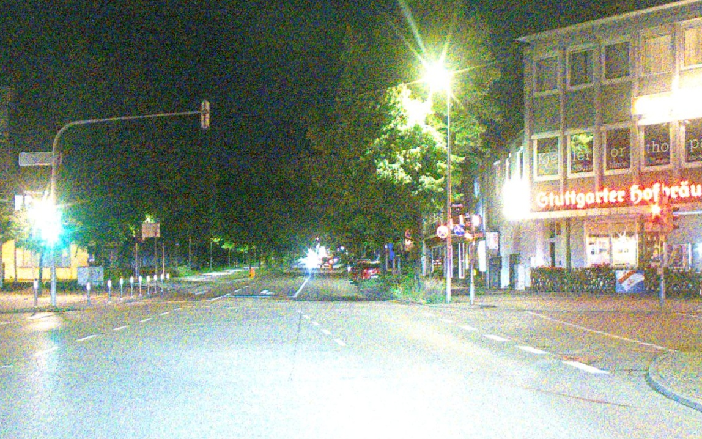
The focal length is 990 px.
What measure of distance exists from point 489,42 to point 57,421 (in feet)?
107

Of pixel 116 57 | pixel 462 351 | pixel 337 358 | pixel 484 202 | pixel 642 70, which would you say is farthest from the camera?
pixel 116 57

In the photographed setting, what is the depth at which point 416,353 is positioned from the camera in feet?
55.0

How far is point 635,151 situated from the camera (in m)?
37.4

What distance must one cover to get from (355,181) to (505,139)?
10.2 metres

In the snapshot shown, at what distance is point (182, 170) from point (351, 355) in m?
52.0

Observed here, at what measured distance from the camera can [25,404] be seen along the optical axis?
1016cm

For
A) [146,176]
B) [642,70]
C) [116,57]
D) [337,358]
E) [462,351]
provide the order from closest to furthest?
[337,358]
[462,351]
[642,70]
[146,176]
[116,57]

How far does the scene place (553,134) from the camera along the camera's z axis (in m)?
40.2

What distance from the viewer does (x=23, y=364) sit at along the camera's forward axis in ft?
45.9

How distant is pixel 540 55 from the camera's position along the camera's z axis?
40.8m

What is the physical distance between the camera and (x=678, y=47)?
3638 cm

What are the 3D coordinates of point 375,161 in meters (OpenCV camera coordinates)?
(0.94, -2.19, 39.46)

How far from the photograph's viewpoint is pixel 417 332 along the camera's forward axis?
22.4 m

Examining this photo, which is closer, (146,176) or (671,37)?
(671,37)

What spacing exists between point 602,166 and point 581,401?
28.6 metres

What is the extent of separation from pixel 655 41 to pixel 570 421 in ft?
100

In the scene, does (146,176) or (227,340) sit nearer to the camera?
(227,340)

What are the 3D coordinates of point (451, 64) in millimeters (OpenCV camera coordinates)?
(4022, -5931, 40027)

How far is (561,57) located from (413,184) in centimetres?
757

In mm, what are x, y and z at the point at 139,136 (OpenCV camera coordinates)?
(-12423, -4636, 57741)

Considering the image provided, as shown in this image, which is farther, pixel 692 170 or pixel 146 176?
pixel 146 176

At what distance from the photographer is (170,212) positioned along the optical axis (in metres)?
59.3
